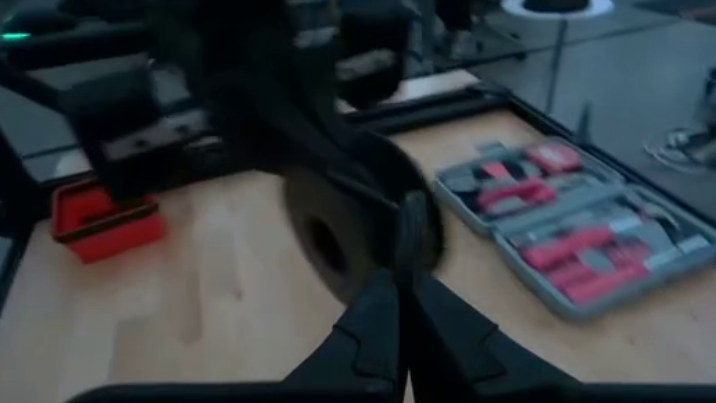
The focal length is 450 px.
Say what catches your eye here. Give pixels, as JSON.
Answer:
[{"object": "thin cord", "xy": [367, 186]}]

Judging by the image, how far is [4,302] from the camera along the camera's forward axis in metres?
0.485

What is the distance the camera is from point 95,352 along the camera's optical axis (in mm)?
421

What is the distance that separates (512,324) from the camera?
16.23 inches

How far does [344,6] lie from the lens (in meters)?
0.257

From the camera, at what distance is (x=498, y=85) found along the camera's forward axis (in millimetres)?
795

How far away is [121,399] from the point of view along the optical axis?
0.113ft

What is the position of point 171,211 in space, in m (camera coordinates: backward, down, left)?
(-0.594, 0.014, 0.247)

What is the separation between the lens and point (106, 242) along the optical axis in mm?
517

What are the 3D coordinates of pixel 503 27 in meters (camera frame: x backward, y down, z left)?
(-3.500, -1.349, -1.123)

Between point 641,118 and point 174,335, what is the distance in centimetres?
262.4

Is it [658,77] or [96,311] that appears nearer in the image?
[96,311]

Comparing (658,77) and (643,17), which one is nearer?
(658,77)

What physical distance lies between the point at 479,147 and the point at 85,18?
2.717 ft

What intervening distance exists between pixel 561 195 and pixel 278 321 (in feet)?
1.161

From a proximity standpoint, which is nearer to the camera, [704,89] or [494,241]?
[494,241]

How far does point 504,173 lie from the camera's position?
58.0 centimetres

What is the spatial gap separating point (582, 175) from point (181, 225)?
0.508 metres
